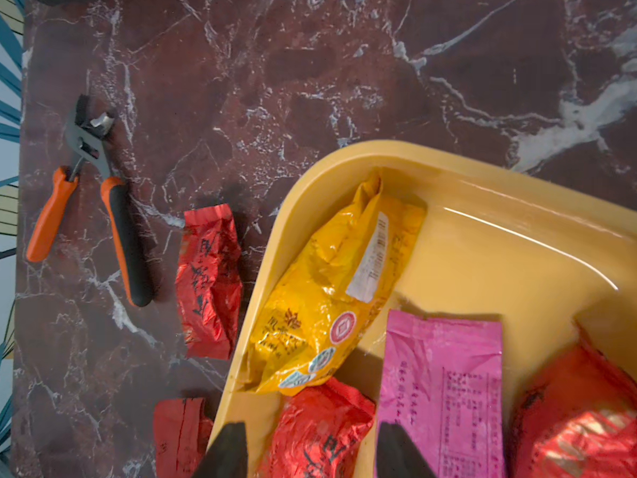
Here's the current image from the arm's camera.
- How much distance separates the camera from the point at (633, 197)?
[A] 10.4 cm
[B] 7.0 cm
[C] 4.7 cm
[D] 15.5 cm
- D
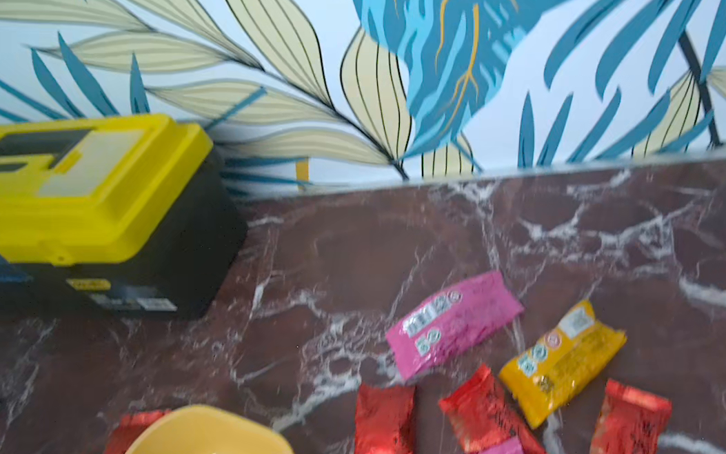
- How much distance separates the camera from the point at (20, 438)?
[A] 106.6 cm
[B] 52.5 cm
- B
